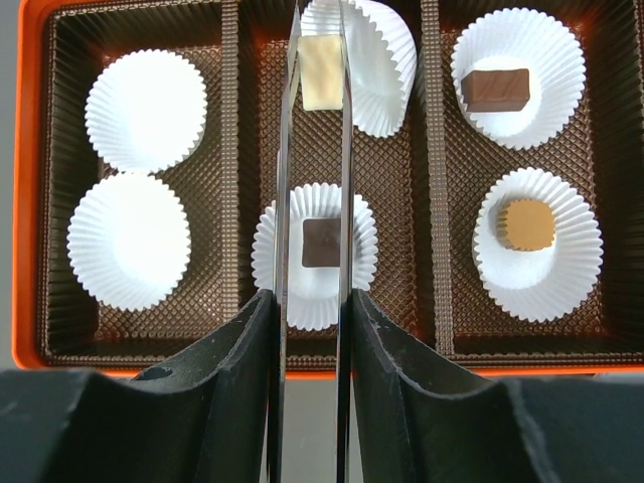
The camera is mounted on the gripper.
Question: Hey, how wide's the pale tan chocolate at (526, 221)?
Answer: 29 mm.

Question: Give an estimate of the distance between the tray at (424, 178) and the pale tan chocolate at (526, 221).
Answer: 62 mm.

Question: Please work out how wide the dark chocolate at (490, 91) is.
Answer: 22 mm.

